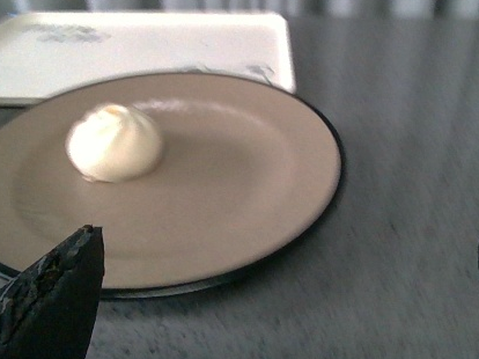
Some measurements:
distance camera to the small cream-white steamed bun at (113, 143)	10.8 in
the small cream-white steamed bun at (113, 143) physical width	2.2 in
